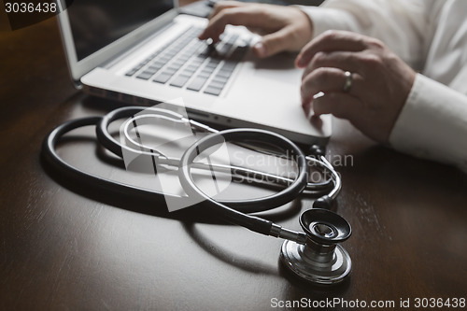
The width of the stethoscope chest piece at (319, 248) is 4.9 cm.
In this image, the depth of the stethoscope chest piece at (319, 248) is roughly 41.5 cm.
